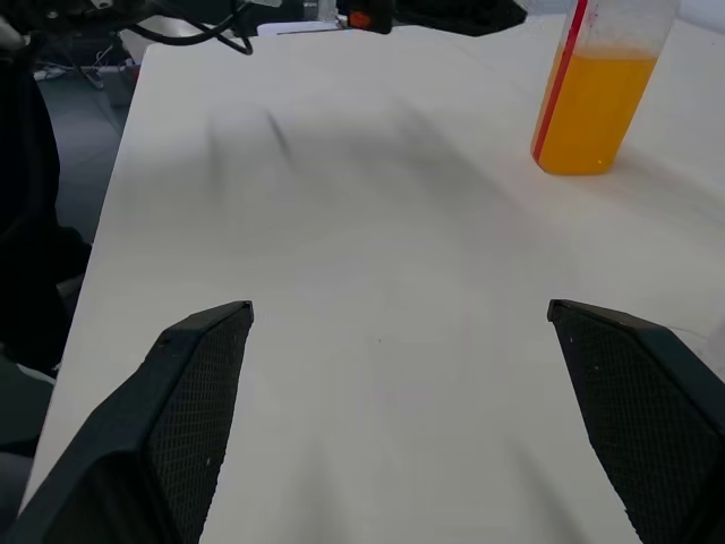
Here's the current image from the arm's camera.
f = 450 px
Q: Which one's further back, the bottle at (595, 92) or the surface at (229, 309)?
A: The bottle at (595, 92) is more distant.
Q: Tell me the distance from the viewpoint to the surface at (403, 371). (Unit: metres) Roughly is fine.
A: I'd estimate 0.20 m.
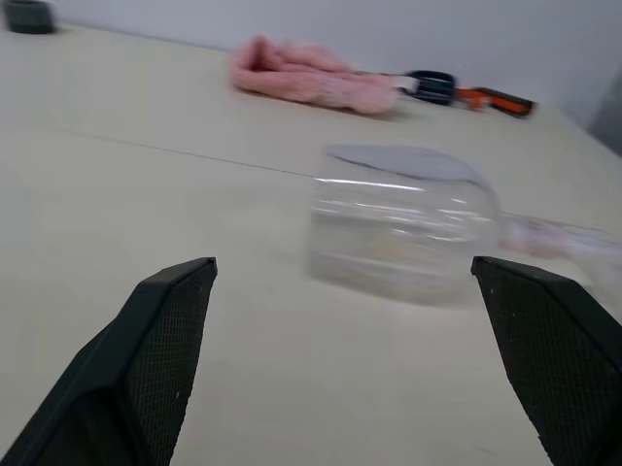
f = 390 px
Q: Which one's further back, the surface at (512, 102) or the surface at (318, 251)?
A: The surface at (512, 102) is more distant.
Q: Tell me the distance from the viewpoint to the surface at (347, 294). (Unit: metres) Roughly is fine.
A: I'd estimate 0.20 m.
